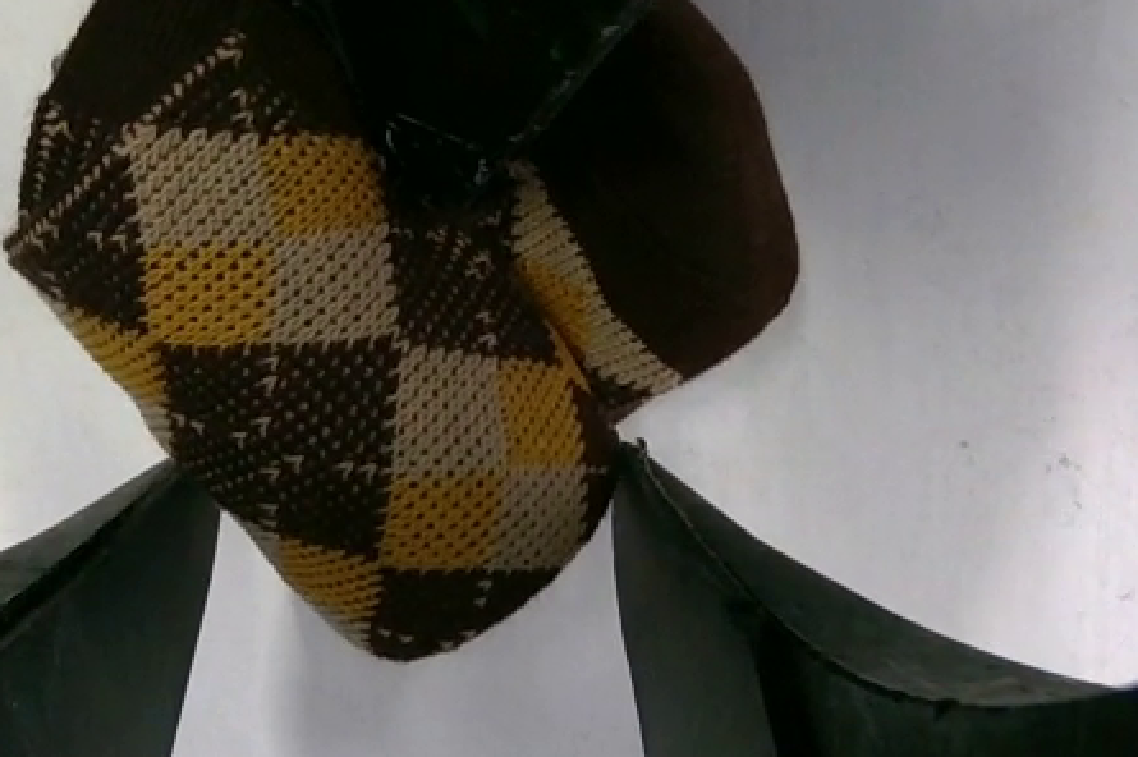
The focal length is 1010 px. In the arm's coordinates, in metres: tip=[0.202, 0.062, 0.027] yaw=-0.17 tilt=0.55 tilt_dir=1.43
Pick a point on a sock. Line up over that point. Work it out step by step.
Sock: at (354, 359)
Where the gripper would land: (412, 475)
Gap right in the image ≈ -0.005 m
Gap up in the image ≈ 0.027 m
Image right, in the arm's axes = (cos(yaw), sin(yaw)) = (cos(-0.17), sin(-0.17)) = (0.986, -0.169)
Image up, in the arm's axes = (-sin(yaw), cos(yaw)) = (0.169, 0.986)
Move = gap right * image right + gap up * image up = -0.005 * (0.986, -0.169) + 0.027 * (0.169, 0.986) = (0.000, 0.027) m
Target = tip + move = (0.202, 0.062) + (0.000, 0.027) = (0.202, 0.089) m
Distance to move = sqrt(0.000^2 + 0.027^2) = 0.027 m
Already lined up (within 0.02 m)? 0.027 >= 0.02, so no
